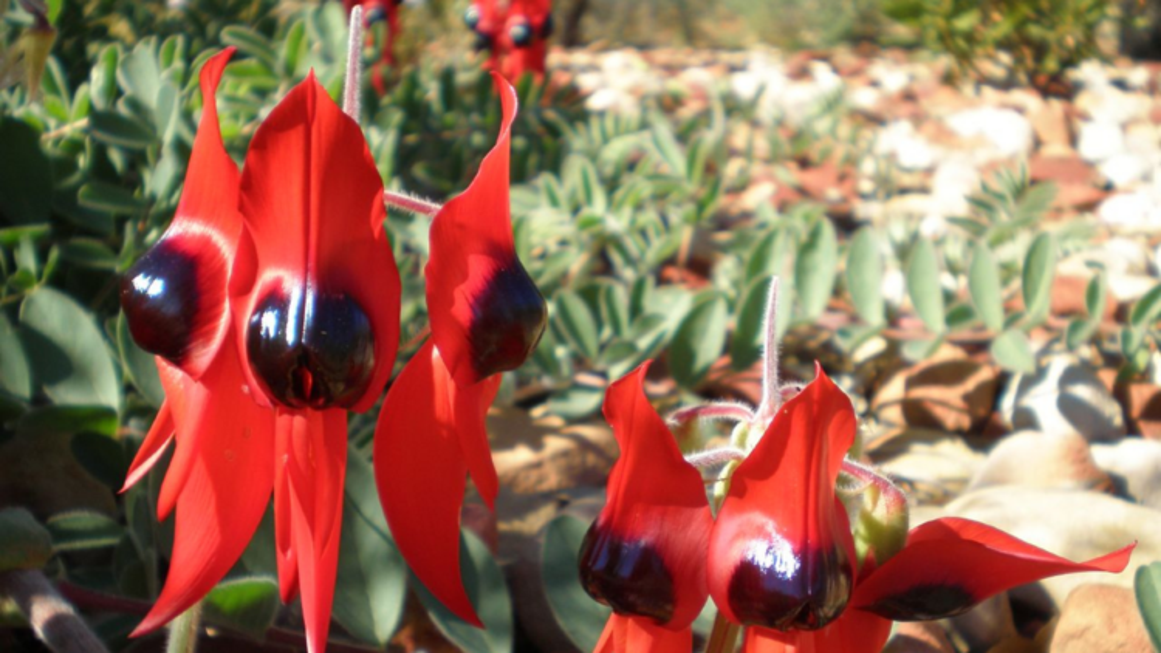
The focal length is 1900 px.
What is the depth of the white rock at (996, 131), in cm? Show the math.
Opposite edges: (950, 115), (1030, 149)
Physical size ≈ 6.1 cm
Apparent size = √((1030 - 950)² + (149 - 115)²) = 87 px
Distance from the camera = focal length · physical size / apparent size = 1900 · 6.1 / 87 = 133.2 cm
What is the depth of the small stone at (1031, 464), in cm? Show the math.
Opposite edges: (967, 487), (1113, 487)
Physical size ≈ 4.0 cm
Apparent size = 1113 - 967 = 146 px
Distance from the camera = focal length · physical size / apparent size = 1900 · 4.0 / 146 = 52.1 cm
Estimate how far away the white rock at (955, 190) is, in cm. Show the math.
Opposite edges: (955, 157), (955, 215)
Physical size ≈ 3.4 cm
Apparent size = 215 - 157 = 58 px
Distance from the camera = focal length · physical size / apparent size = 1900 · 3.4 / 58 = 111.4 cm
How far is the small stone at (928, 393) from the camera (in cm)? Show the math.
Opposite edges: (875, 393), (995, 392)
Physical size ≈ 4.1 cm
Apparent size = √((995 - 875)² + (393 - 392)²) = 120 px
Distance from the camera = focal length · physical size / apparent size = 1900 · 4.1 / 120 = 64.9 cm
